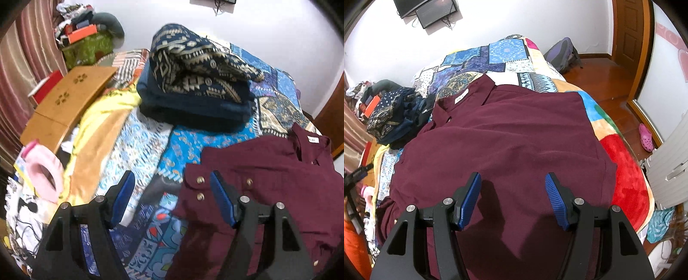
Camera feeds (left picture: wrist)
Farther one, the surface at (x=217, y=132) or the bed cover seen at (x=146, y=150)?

surface at (x=217, y=132)

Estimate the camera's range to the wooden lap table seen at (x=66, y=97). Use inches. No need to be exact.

16

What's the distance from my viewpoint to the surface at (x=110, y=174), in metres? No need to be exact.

0.21

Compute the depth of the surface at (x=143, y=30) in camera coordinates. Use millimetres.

1019

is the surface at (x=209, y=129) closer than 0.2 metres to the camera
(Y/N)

N.

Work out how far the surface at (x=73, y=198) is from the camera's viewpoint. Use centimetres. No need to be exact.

17

